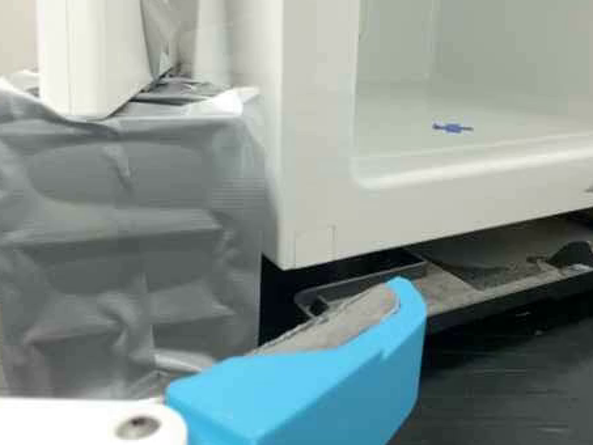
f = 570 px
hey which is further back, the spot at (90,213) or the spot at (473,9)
spot at (473,9)
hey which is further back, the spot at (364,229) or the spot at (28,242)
spot at (364,229)
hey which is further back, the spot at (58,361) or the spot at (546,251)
spot at (546,251)
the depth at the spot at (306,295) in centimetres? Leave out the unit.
23.7
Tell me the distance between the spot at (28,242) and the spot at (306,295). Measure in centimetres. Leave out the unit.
10.5
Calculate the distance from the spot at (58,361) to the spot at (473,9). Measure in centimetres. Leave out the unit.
41.0
